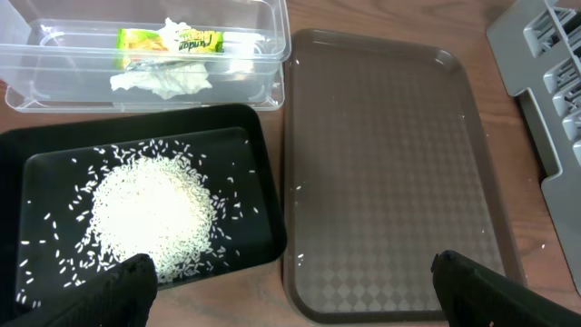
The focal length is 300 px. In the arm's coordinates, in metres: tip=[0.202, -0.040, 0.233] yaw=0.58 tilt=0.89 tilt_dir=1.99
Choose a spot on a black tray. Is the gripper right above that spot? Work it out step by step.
Black tray: pixel (41, 175)
Going straight down, the gripper lands at: (246, 286)
Error right in the picture ≈ -0.230 m
Error up in the picture ≈ 0.107 m
Picture right, in the arm's axes = (cos(yaw), sin(yaw)) = (cos(0.58), sin(0.58)) = (0.836, 0.548)
Picture up, in the arm's axes = (-sin(yaw), cos(yaw)) = (-0.548, 0.836)
Move = error right × picture right + error up × picture up = -0.230 × (0.836, 0.548) + 0.107 × (-0.548, 0.836) = (-0.251, -0.037) m
Target = tip + move = (0.202, -0.040) + (-0.251, -0.037) = (-0.049, -0.077) m
Length of the move = √((-0.251)² + (-0.037)²) = 0.254 m
Lined up (within 0.02 m)? 0.254 ≥ 0.02, so no
